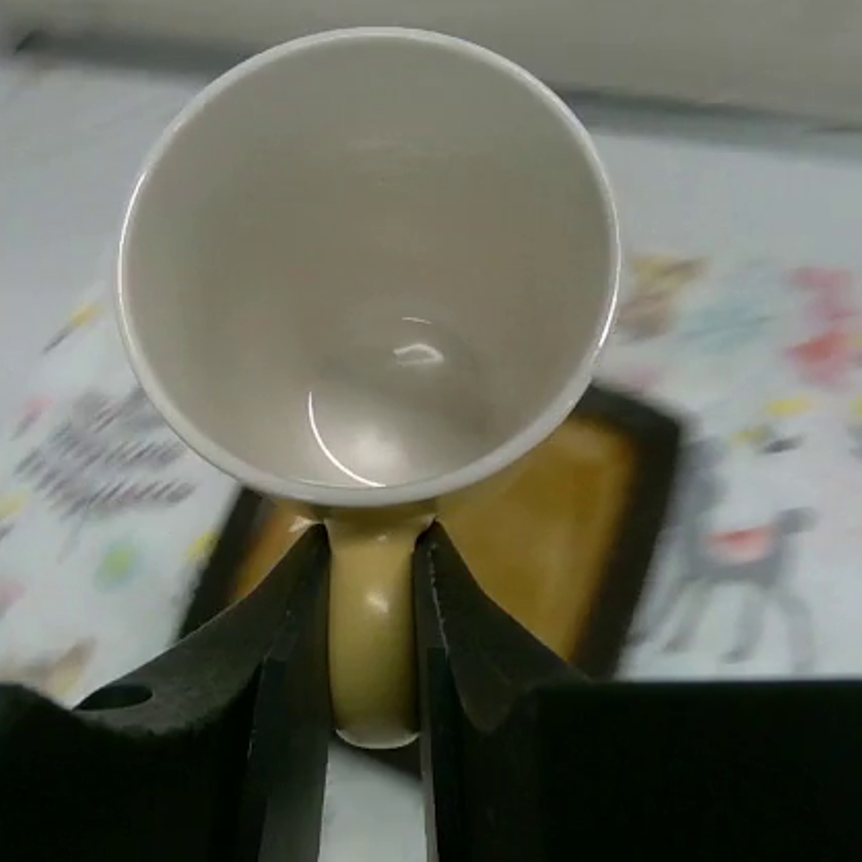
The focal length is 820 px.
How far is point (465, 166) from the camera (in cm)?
14.9
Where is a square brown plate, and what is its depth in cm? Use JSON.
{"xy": [568, 506], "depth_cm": 38.3}
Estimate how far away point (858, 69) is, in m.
0.44
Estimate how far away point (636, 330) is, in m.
0.42
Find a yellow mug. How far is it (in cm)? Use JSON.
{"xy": [366, 271], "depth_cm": 17.1}
